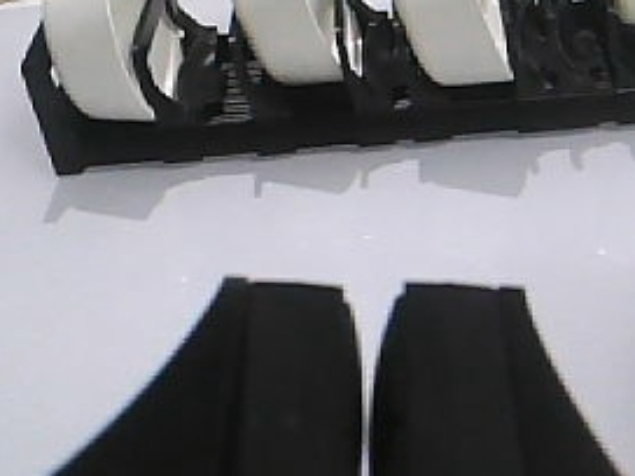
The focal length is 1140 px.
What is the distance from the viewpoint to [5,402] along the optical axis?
0.569m

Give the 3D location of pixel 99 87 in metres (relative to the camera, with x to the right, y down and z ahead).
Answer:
(-0.124, -0.086, 0.652)

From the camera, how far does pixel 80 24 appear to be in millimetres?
635

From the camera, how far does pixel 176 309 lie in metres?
0.599

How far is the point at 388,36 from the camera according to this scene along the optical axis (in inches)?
28.03

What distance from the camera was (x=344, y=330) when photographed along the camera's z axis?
0.106 metres

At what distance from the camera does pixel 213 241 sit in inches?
24.95

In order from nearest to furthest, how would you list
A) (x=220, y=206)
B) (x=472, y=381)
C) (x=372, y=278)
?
1. (x=472, y=381)
2. (x=372, y=278)
3. (x=220, y=206)

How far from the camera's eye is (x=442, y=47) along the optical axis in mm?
620

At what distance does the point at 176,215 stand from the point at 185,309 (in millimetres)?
74

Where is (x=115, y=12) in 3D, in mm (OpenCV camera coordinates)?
(-114, -127, 641)

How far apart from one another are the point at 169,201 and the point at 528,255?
0.210 meters

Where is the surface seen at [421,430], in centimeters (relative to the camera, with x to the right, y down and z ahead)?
(0.8, 1.5, 9.1)

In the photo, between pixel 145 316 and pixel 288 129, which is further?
pixel 288 129

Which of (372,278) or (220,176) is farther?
(220,176)

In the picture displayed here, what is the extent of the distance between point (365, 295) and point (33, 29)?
15.00 inches

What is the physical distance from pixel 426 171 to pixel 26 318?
9.04 inches

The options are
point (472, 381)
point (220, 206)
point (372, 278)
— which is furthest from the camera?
point (220, 206)

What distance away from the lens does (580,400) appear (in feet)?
1.692

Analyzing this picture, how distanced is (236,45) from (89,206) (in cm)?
13.9

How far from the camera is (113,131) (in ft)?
2.235

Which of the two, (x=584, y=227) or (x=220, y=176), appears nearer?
(x=584, y=227)

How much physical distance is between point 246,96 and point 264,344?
58.3cm
